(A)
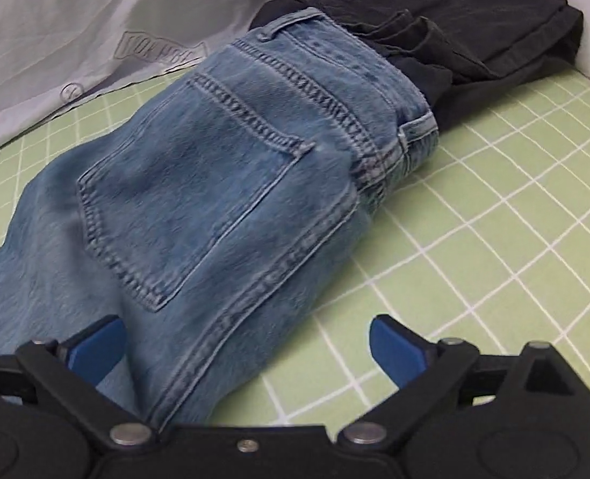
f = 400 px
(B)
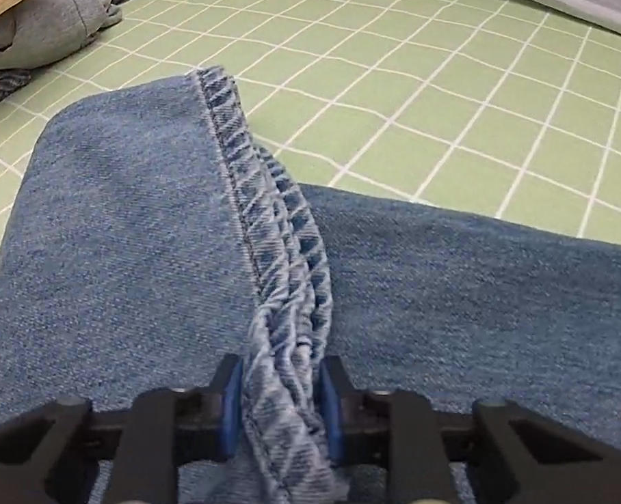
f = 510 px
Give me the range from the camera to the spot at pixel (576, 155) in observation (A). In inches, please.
approximately 10.8 inches
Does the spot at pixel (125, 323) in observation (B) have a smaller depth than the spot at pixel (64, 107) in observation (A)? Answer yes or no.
yes
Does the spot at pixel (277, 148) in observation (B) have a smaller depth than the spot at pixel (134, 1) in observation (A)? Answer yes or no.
yes
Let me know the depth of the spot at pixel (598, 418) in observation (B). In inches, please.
approximately 5.3 inches
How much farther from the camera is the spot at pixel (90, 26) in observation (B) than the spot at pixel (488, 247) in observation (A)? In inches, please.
5.9 inches
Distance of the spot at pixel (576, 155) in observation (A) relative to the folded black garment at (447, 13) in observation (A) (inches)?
approximately 8.3 inches
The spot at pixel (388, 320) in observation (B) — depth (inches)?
approximately 6.4 inches
